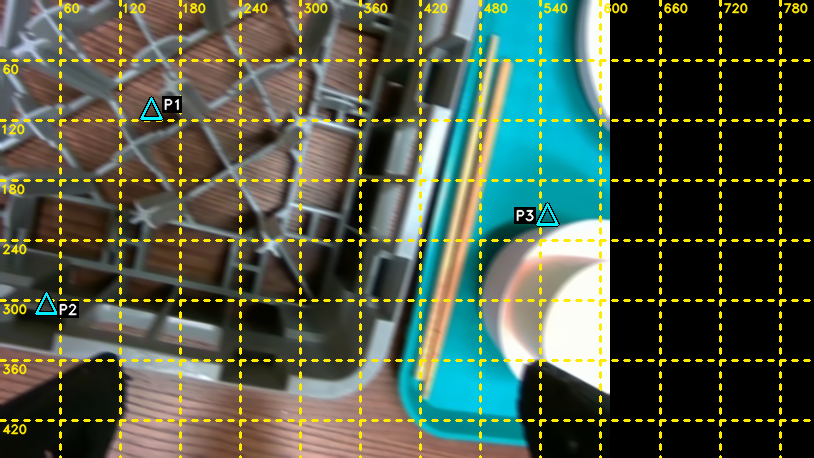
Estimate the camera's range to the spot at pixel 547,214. 28.8 cm
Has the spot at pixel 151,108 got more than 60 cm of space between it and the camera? No
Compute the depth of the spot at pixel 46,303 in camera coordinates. 18.9 cm
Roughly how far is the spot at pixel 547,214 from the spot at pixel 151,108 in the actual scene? 27.5 cm
